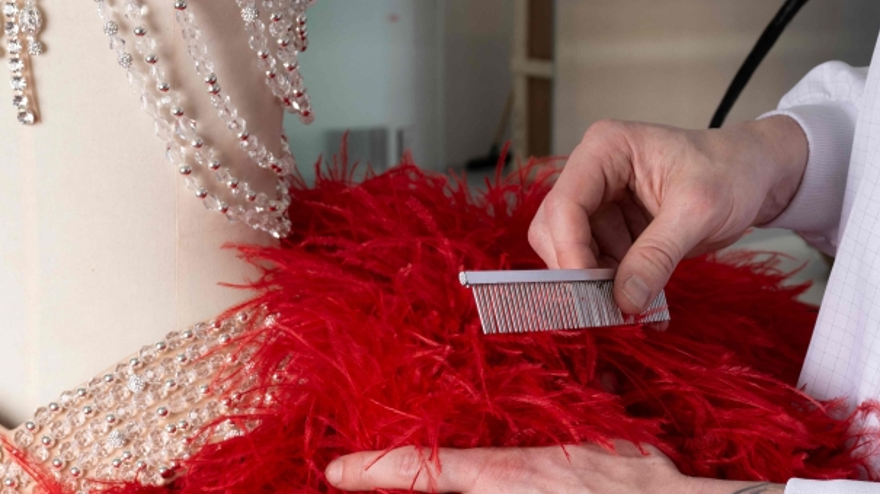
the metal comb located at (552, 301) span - 9 centimetres
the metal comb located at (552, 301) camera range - 70 centimetres
